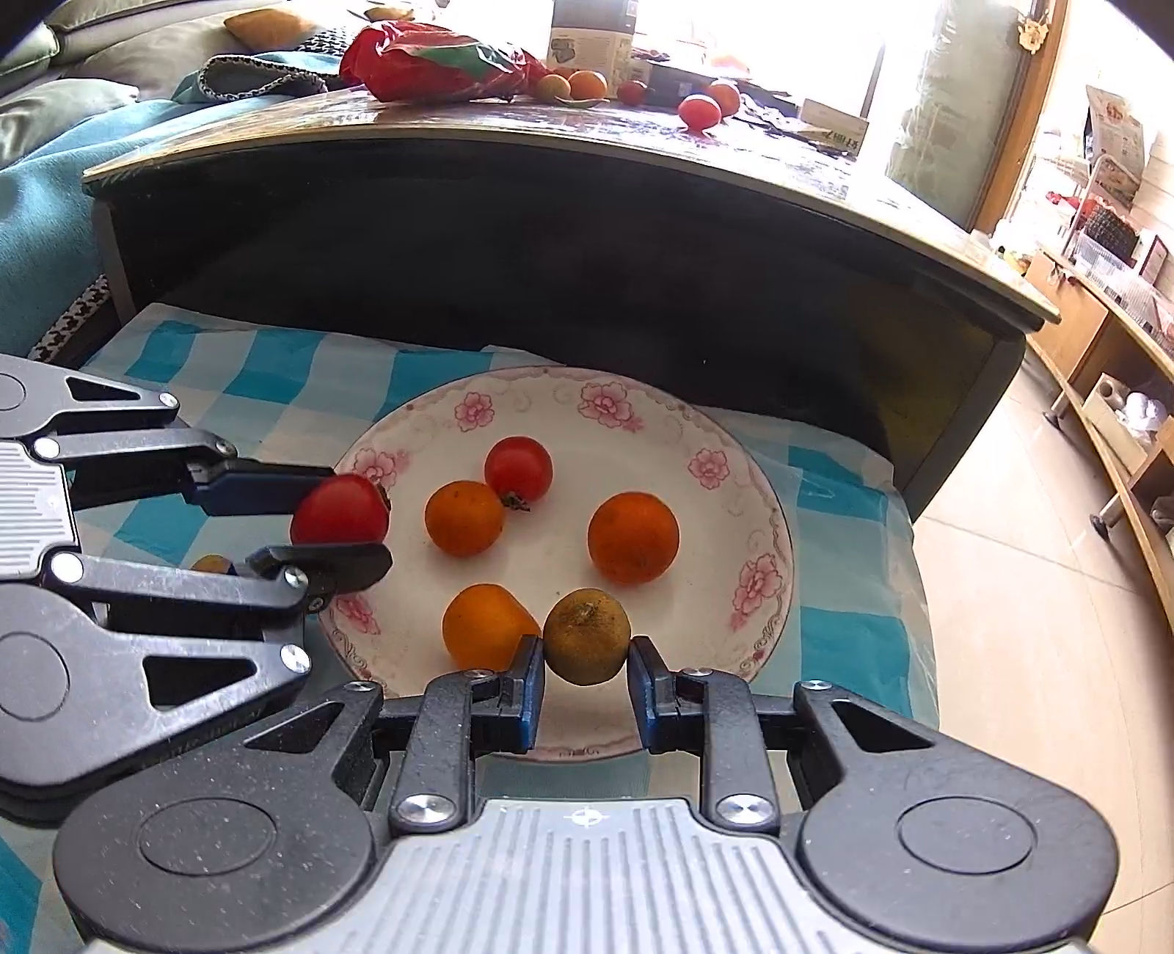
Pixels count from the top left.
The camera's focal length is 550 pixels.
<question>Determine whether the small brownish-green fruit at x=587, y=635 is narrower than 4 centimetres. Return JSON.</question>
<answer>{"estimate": true}</answer>
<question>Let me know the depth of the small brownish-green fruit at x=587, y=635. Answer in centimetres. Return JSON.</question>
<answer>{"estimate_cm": 13}</answer>
